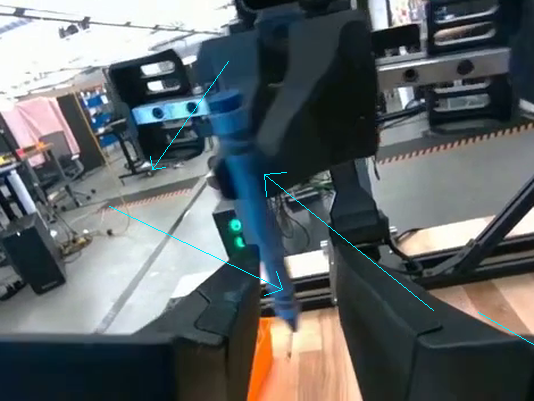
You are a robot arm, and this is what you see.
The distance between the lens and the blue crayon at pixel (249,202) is 10.3 centimeters.
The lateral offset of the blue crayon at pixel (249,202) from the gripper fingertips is 1.5 centimeters to the left.
